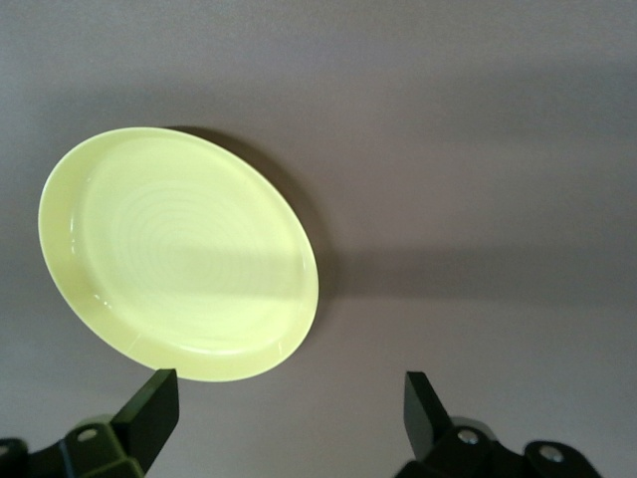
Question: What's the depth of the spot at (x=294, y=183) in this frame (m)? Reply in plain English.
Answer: 0.226 metres or so.

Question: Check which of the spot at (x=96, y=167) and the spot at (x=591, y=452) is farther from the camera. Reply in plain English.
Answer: The spot at (x=591, y=452) is the farther one.

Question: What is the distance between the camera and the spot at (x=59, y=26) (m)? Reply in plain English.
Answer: Looks like 0.204 metres.

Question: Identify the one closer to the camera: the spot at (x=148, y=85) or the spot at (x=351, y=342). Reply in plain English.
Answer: Going with the spot at (x=148, y=85).

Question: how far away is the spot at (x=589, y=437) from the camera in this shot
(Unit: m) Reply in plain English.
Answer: Roughly 0.282 metres from the viewpoint.

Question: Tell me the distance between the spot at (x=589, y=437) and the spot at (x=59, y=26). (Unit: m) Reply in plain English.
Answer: Roughly 0.434 metres in a straight line.

